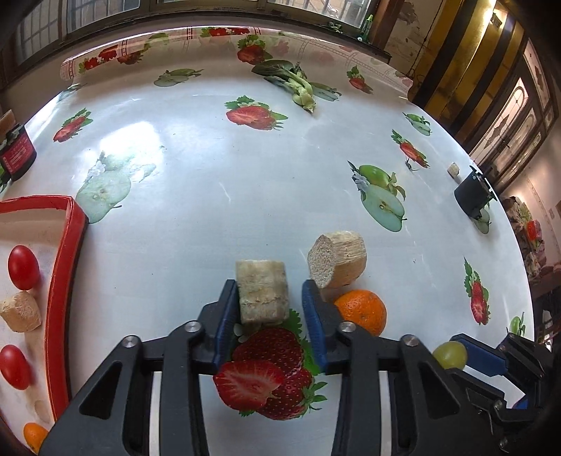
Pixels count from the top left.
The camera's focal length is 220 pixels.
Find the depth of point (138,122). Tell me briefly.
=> Maybe 200 mm.
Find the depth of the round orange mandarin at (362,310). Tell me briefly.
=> Maybe 107 mm.
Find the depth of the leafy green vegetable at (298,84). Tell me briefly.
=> Maybe 278 mm.
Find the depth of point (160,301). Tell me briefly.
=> Maybe 116 mm.
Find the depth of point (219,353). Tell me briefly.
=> Maybe 71 mm.
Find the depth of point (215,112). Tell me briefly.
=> Maybe 227 mm.
